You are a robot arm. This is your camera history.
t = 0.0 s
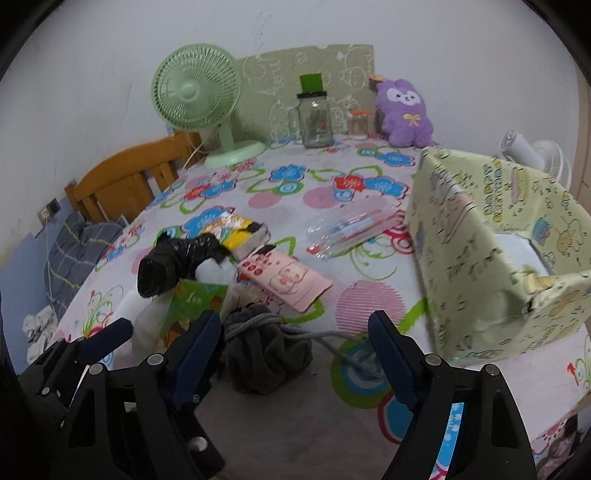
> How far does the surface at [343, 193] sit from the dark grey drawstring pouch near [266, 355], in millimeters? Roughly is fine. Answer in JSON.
{"estimate_mm": 258}
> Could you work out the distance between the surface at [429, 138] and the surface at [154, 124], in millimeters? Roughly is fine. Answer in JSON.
{"estimate_mm": 851}
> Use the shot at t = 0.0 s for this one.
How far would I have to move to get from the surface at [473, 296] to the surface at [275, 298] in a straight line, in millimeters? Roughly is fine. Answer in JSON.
{"estimate_mm": 154}
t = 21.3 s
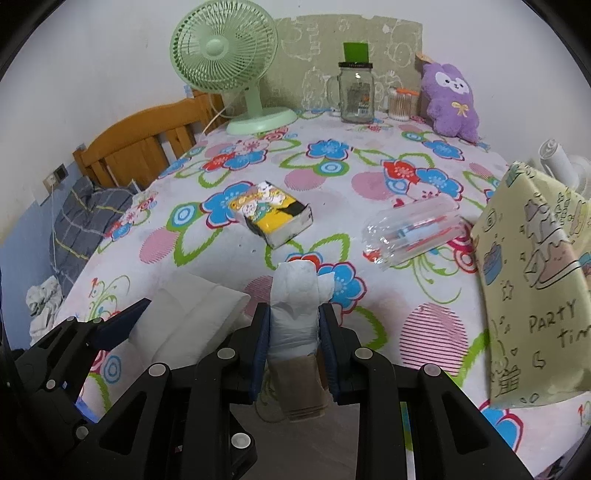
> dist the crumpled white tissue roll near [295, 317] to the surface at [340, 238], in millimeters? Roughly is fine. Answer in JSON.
{"estimate_mm": 110}
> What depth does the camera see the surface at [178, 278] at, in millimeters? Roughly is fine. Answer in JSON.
{"estimate_mm": 135}
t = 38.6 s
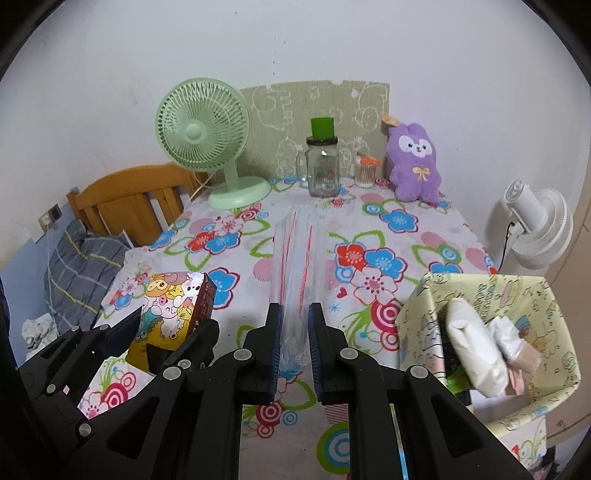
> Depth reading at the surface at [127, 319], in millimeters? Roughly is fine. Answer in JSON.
{"estimate_mm": 116}
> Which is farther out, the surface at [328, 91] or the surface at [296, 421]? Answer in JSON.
{"estimate": "surface at [328, 91]"}
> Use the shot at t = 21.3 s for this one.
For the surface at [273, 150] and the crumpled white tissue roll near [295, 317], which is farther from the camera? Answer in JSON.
{"estimate": "surface at [273, 150]"}
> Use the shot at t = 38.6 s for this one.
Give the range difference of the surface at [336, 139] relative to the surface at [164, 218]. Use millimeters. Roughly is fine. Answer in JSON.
{"estimate_mm": -356}
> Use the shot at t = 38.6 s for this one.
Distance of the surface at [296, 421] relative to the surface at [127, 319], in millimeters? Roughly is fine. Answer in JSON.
{"estimate_mm": 179}
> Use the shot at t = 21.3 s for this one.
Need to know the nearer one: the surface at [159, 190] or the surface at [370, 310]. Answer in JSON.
{"estimate": "surface at [370, 310]"}
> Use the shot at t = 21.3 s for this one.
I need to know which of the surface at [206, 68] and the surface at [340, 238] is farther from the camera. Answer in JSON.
{"estimate": "surface at [206, 68]"}
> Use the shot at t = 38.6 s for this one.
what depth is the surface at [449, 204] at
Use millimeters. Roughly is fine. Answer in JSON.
{"estimate_mm": 472}
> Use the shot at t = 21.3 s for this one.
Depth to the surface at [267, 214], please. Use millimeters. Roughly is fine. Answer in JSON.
{"estimate_mm": 201}
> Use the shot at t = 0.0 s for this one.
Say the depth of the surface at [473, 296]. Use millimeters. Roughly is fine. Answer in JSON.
{"estimate_mm": 84}
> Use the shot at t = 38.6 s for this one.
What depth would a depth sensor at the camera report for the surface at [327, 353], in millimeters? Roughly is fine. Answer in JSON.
{"estimate_mm": 78}
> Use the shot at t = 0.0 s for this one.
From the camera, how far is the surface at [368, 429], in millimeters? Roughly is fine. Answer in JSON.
{"estimate_mm": 103}
